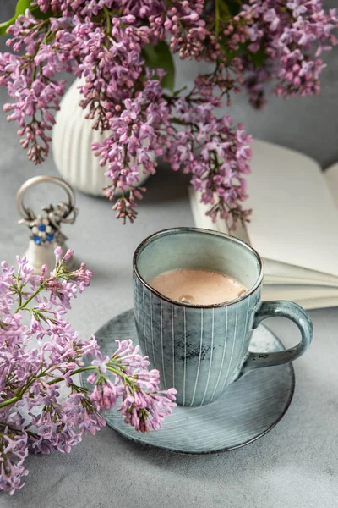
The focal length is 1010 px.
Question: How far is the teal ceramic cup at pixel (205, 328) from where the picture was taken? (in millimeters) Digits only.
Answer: 674

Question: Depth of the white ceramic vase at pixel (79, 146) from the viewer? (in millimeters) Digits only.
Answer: 927

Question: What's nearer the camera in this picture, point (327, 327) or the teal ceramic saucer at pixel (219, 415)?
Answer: teal ceramic saucer at pixel (219, 415)

